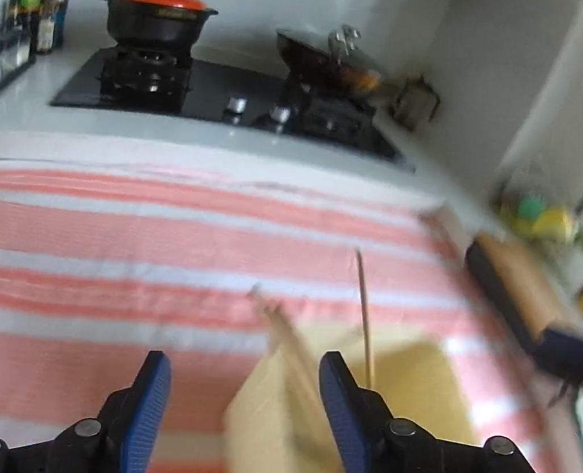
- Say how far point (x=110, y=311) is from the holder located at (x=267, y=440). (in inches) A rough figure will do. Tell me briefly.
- Best guess: 8 inches.
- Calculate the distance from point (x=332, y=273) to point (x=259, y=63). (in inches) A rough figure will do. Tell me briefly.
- Estimated: 29 inches.
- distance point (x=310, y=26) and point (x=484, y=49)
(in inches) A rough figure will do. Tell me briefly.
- Just about 21 inches.
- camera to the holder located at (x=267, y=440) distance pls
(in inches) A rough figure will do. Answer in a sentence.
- It's 7 inches away.
